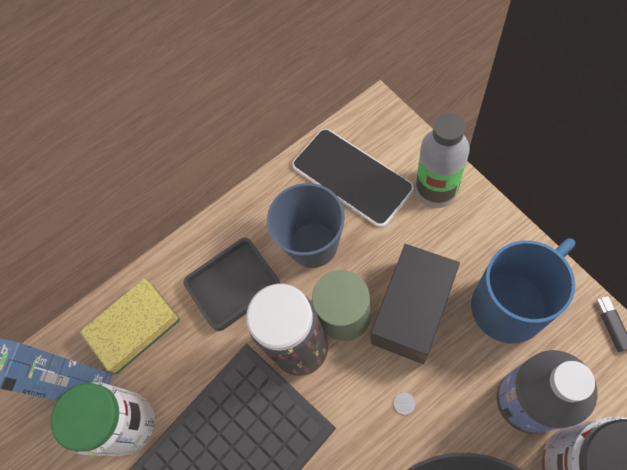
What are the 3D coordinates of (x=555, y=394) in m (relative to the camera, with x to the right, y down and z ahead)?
(0.193, 0.128, 0.461)

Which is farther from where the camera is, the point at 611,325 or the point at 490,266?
the point at 611,325

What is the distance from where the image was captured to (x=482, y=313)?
1.907ft

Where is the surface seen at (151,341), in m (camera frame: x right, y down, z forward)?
(-0.180, 0.119, 0.641)

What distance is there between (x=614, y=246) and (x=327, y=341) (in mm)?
662

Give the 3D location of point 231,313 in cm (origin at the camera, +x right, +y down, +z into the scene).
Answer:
(-9.2, 8.9, 64.8)

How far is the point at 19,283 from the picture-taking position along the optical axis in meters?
1.404

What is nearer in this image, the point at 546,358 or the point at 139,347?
the point at 546,358

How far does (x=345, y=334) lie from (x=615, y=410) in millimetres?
278

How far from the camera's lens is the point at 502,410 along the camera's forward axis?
1.870 feet

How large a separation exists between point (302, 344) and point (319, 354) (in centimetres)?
8.1

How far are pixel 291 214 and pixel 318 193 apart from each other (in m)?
0.045

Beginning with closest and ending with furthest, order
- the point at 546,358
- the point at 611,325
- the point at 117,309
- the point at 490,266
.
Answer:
the point at 546,358 < the point at 490,266 < the point at 611,325 < the point at 117,309

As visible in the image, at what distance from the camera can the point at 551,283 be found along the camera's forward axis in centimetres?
58.2

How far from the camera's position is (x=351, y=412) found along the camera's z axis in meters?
0.598

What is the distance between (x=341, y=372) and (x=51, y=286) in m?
1.022

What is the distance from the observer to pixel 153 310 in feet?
2.085

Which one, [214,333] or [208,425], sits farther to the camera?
[214,333]

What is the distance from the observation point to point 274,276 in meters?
0.647

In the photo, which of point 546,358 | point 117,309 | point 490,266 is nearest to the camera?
point 546,358

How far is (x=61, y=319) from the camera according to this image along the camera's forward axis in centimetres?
67.1

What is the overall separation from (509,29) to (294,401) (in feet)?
2.149

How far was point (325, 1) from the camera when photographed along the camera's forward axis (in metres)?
1.630
